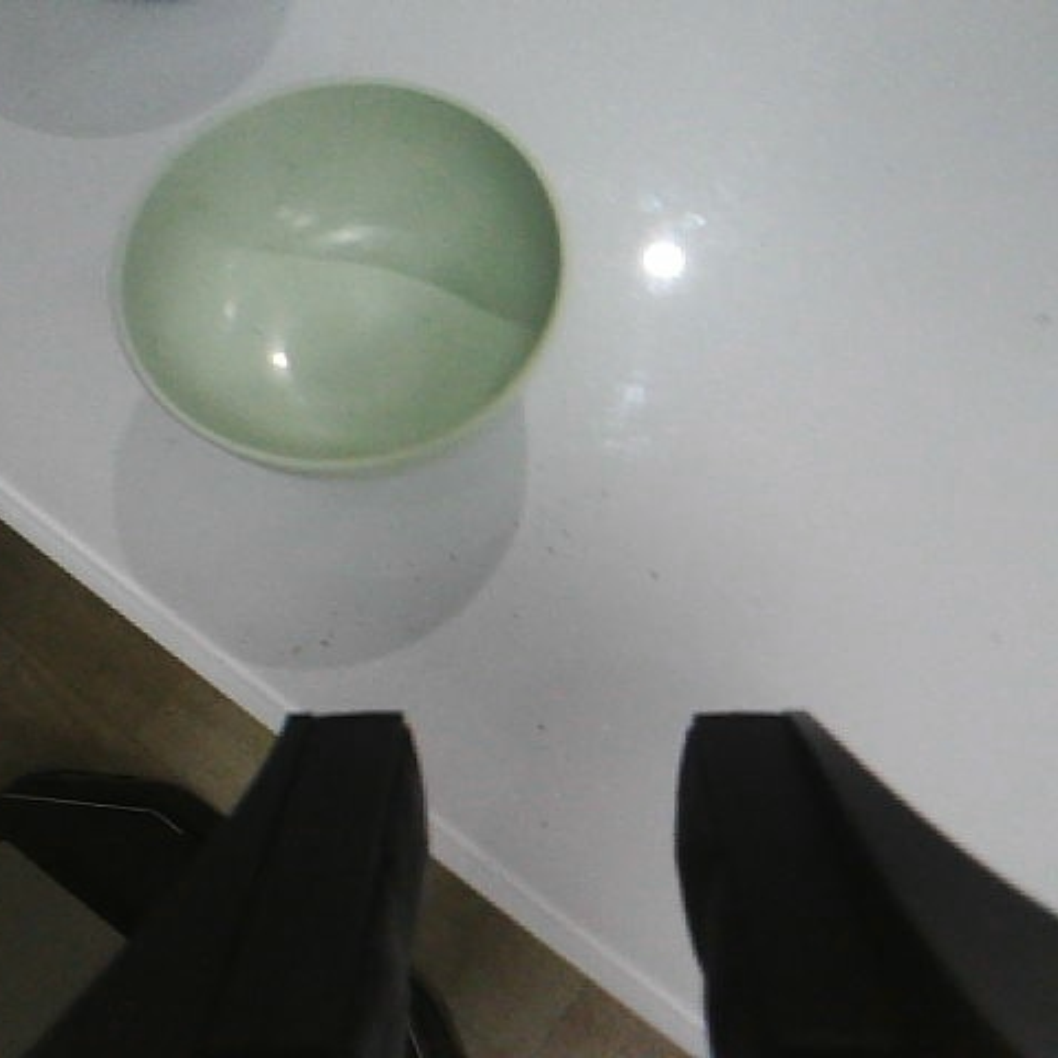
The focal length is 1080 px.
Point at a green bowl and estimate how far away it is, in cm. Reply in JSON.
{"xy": [338, 276], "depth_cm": 37.3}
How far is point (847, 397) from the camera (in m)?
0.373
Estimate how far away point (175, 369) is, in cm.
32.8
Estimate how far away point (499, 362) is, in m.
0.357
